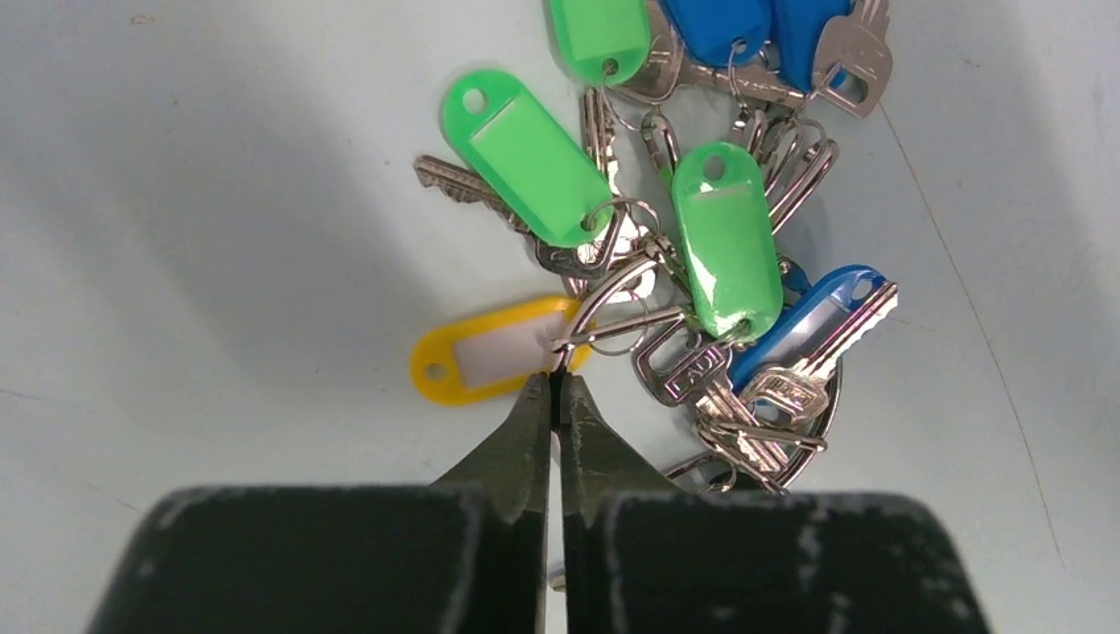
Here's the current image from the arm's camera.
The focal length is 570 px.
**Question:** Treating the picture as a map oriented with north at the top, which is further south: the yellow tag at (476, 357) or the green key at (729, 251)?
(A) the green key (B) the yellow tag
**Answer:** (B)

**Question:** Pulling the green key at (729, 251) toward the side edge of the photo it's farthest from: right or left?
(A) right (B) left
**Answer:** (B)

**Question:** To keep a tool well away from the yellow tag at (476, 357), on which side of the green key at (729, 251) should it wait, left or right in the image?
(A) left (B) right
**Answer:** (B)

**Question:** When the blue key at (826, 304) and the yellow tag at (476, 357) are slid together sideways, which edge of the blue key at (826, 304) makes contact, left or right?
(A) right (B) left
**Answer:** (B)

